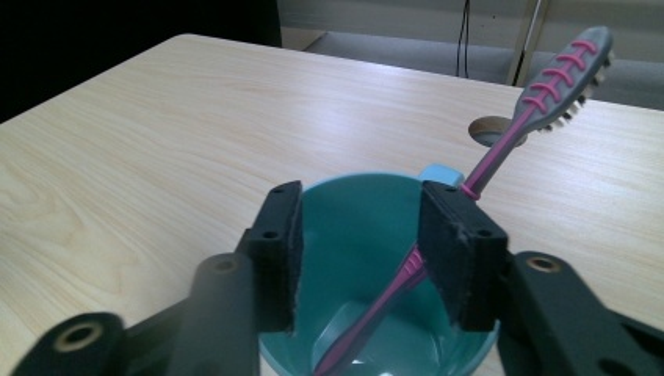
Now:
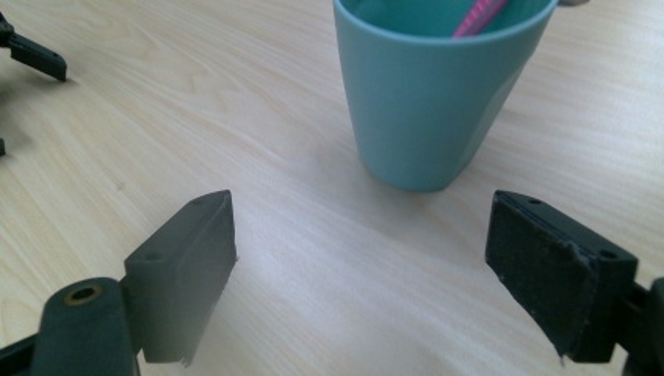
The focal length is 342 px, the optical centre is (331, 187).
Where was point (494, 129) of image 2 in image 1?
hidden
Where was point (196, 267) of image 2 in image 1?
on the gripper
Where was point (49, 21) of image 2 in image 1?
out of view
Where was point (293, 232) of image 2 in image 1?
out of view
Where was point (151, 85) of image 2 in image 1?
[71, 284]
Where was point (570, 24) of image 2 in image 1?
[513, 168]
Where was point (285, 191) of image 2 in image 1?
out of view
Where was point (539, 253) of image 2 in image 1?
on the gripper
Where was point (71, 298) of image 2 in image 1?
on the gripper
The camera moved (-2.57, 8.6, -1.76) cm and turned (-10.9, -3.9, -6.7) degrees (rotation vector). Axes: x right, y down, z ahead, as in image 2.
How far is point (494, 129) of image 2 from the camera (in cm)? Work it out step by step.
In image 1: hidden, so can't triangulate
Depth by eye ≈ 22.1 cm
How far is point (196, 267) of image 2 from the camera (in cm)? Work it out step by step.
In image 1: it moves with the camera, so can't triangulate
Depth by eye ≈ 7.3 cm
